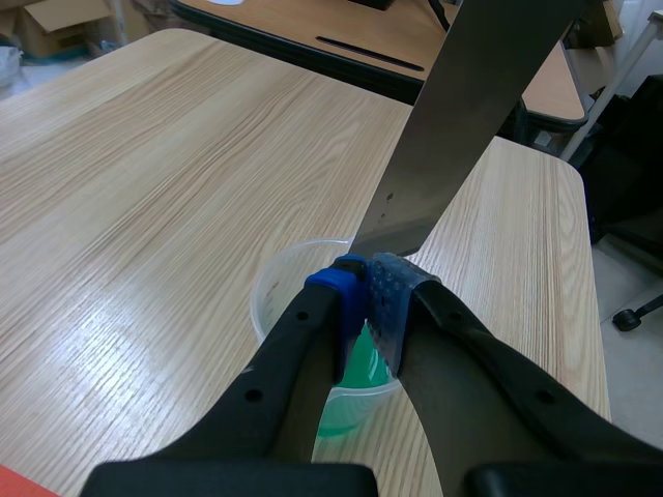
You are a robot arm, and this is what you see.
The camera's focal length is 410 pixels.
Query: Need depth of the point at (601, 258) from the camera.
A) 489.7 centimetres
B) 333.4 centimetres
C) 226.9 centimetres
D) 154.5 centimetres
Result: D
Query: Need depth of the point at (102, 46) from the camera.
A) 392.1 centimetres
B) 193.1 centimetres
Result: B
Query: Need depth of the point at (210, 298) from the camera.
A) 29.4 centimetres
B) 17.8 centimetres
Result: A
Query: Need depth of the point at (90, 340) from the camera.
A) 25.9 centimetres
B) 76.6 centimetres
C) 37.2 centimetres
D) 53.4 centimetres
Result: A
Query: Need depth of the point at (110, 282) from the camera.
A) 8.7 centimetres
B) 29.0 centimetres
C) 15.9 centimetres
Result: B
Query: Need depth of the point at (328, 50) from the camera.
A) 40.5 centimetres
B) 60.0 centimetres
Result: B
